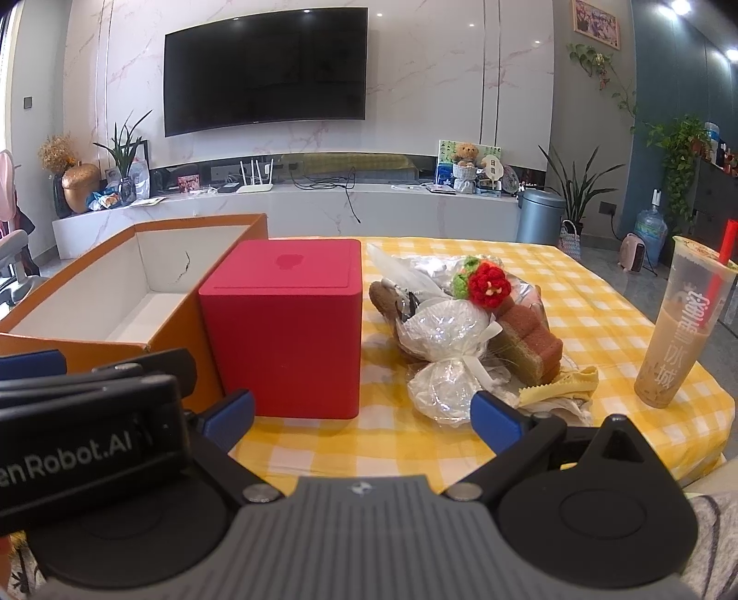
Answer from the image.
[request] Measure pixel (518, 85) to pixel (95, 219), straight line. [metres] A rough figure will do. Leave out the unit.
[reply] 2.78
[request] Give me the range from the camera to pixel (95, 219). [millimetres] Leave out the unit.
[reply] 1684
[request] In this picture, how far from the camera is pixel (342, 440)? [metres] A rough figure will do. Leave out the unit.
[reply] 0.26
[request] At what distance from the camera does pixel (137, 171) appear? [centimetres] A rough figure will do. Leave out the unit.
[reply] 175
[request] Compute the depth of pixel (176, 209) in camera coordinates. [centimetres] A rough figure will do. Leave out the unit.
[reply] 171
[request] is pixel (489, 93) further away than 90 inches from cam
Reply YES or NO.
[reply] NO
